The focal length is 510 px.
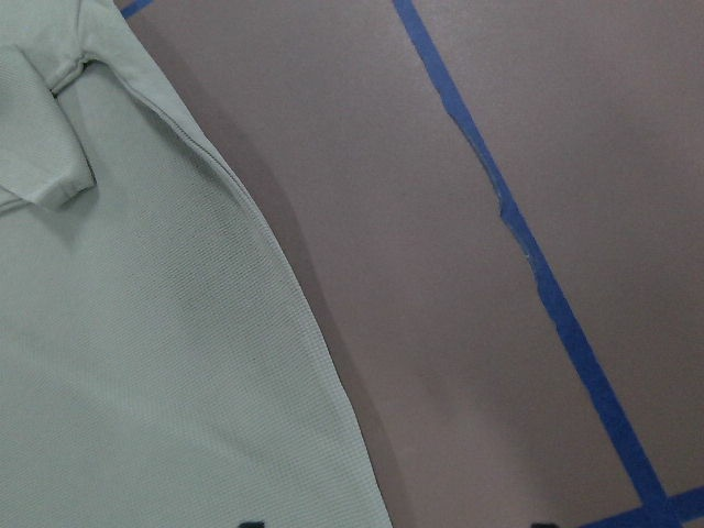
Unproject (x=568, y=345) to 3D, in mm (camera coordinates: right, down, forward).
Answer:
(96, 37, 227)

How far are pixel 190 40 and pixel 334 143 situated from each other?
0.137 m

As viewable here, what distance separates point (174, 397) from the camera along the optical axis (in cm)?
28.2

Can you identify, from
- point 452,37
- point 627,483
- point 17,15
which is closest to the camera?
point 627,483

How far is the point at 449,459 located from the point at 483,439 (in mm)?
18

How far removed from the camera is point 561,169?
0.244 metres

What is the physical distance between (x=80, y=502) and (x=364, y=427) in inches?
6.84

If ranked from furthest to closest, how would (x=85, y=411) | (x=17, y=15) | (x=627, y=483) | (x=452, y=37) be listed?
(x=17, y=15), (x=85, y=411), (x=452, y=37), (x=627, y=483)

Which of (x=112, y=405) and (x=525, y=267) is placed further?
(x=112, y=405)

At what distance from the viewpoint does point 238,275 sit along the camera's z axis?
11.29 inches

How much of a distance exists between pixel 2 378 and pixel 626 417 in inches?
13.87

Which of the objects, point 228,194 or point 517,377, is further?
point 228,194

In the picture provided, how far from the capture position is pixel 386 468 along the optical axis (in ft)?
0.790

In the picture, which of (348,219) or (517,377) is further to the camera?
(348,219)

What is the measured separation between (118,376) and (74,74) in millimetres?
219

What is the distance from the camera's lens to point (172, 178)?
1.039 feet

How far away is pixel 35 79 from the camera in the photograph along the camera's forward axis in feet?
1.197

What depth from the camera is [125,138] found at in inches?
13.21

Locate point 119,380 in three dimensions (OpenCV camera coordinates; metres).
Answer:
(-0.136, 0.068, 0.296)

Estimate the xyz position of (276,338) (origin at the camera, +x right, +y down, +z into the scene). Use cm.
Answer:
(-4.1, 4.0, 26.9)

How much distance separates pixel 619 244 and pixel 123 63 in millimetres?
311

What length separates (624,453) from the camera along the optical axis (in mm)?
212

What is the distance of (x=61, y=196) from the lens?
325 millimetres
